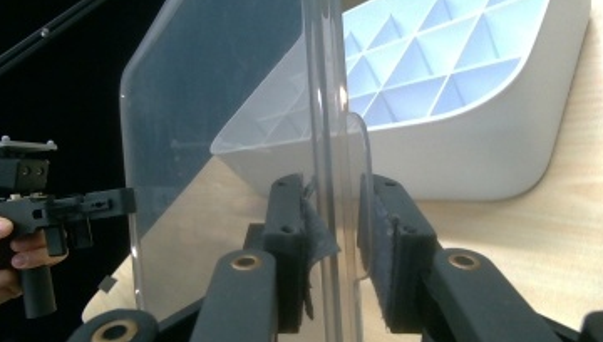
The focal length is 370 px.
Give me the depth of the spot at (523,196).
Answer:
That's 22.0 cm.
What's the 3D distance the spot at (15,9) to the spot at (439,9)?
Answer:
About 112.4 cm apart.
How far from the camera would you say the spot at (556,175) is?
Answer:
The spot at (556,175) sits about 21.8 cm away.
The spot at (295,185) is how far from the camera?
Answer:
It's roughly 10.8 cm from the lens.
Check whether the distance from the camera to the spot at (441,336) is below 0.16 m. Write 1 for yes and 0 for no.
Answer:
1
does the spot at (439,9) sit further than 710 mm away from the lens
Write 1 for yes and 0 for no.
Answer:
0
